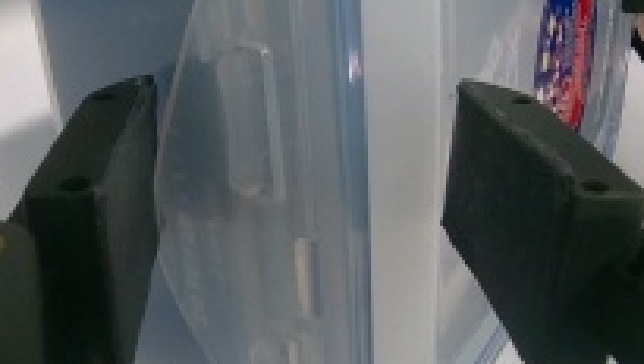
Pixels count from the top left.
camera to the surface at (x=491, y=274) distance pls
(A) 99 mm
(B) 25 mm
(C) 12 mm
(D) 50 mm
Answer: A
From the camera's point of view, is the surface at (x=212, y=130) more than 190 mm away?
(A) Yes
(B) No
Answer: B
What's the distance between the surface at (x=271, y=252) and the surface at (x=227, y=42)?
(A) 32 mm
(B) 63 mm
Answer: A
